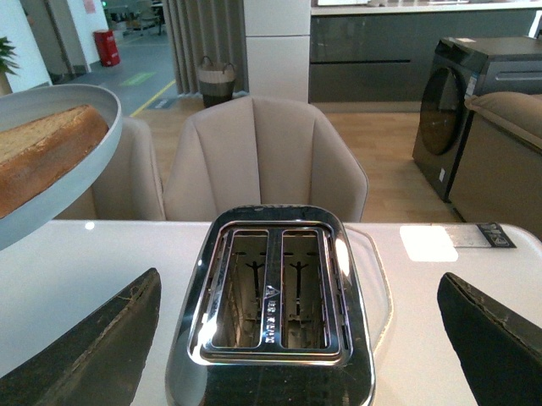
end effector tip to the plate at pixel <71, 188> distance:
147 mm
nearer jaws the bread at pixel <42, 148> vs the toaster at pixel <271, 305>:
the bread
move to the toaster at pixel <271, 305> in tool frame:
8 mm left, 143 mm down and 127 mm forward
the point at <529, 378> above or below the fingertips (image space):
below
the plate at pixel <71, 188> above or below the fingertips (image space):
above
